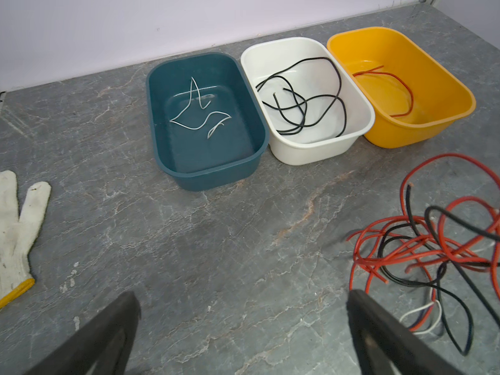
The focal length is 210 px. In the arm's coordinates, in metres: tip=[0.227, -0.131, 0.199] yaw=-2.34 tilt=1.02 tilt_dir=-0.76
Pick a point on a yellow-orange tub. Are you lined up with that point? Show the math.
Yellow-orange tub: pixel (405, 136)
Going straight down, the gripper lands at: (237, 317)
Offset right in the picture: about 0.262 m
Offset up in the picture: about 0.224 m
Picture right, in the arm's axes = (cos(yaw), sin(yaw)) = (cos(-2.34), sin(-2.34)) = (-0.696, -0.718)
Picture up, in the arm's axes = (-sin(yaw), cos(yaw)) = (0.718, -0.696)
Move = offset right * picture right + offset up * picture up = 0.262 * (-0.696, -0.718) + 0.224 * (0.718, -0.696) = (-0.022, -0.344) m
New position = tip + move = (0.227, -0.131) + (-0.022, -0.344) = (0.205, -0.475) m
Distance to move = sqrt((-0.022)^2 + (-0.344)^2) = 0.345 m
Lined up (within 0.02 m)? 0.345 >= 0.02, so no
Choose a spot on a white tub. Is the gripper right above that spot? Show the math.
White tub: pixel (308, 152)
Going straight down, the gripper lands at: (237, 317)
Offset right in the picture: about 0.104 m
Offset up in the picture: about 0.192 m
Picture right, in the arm's axes = (cos(yaw), sin(yaw)) = (cos(-2.34), sin(-2.34)) = (-0.696, -0.718)
Picture up, in the arm's axes = (-sin(yaw), cos(yaw)) = (0.718, -0.696)
Move = offset right * picture right + offset up * picture up = 0.104 * (-0.696, -0.718) + 0.192 * (0.718, -0.696) = (0.065, -0.208) m
New position = tip + move = (0.227, -0.131) + (0.065, -0.208) = (0.292, -0.339) m
Distance to move = sqrt(0.065^2 + (-0.208)^2) = 0.218 m
Lined up (within 0.02 m)? 0.218 >= 0.02, so no
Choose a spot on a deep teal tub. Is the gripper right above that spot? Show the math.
Deep teal tub: pixel (161, 155)
Going straight down, the gripper lands at: (237, 317)
Offset right in the picture: about -0.107 m
Offset up in the picture: about 0.186 m
Picture right, in the arm's axes = (cos(yaw), sin(yaw)) = (cos(-2.34), sin(-2.34)) = (-0.696, -0.718)
Picture up, in the arm's axes = (-sin(yaw), cos(yaw)) = (0.718, -0.696)
Move = offset right * picture right + offset up * picture up = -0.107 * (-0.696, -0.718) + 0.186 * (0.718, -0.696) = (0.208, -0.053) m
New position = tip + move = (0.227, -0.131) + (0.208, -0.053) = (0.435, -0.184) m
Distance to move = sqrt(0.208^2 + (-0.053)^2) = 0.215 m
Lined up (within 0.02 m)? 0.215 >= 0.02, so no
